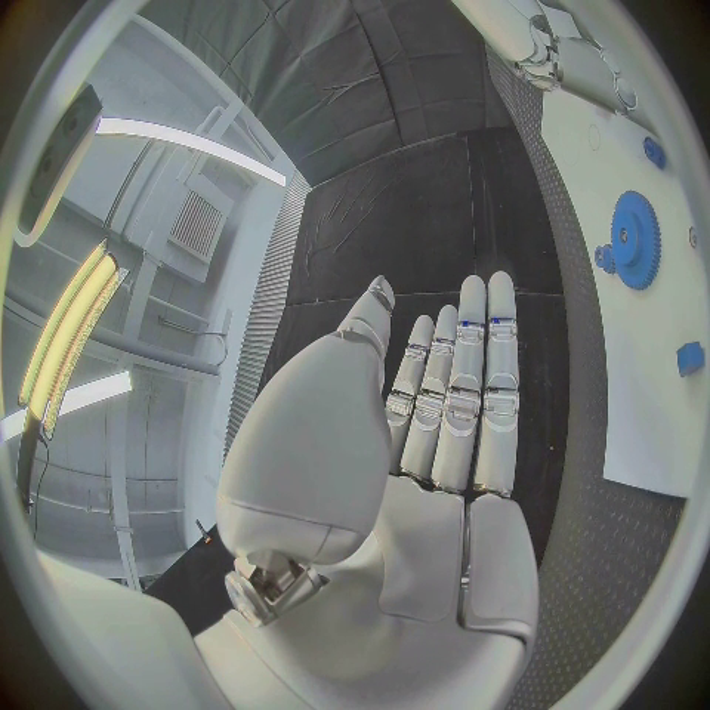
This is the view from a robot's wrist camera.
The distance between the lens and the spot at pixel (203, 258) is 1.49 meters.
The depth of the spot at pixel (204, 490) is 1.32 meters.
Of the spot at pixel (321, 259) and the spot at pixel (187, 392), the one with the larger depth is the spot at pixel (187, 392).
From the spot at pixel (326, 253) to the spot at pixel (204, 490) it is 1.85 meters.
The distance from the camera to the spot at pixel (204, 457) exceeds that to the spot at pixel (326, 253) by 0.33 meters.
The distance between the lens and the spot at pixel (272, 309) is 1.23 meters.
